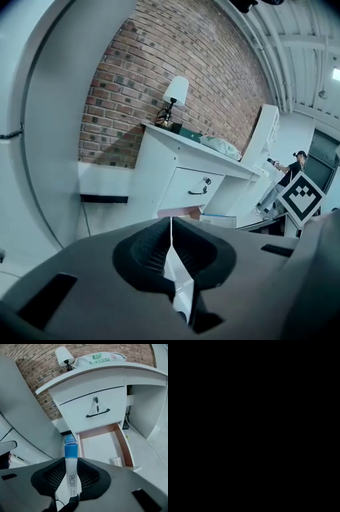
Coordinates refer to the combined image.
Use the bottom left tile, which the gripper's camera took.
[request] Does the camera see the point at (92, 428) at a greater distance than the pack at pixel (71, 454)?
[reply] yes
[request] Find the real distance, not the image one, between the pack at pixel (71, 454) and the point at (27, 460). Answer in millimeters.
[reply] 951 millimeters
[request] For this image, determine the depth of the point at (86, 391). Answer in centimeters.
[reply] 22.0 centimeters
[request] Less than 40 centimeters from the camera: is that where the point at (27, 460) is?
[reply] no
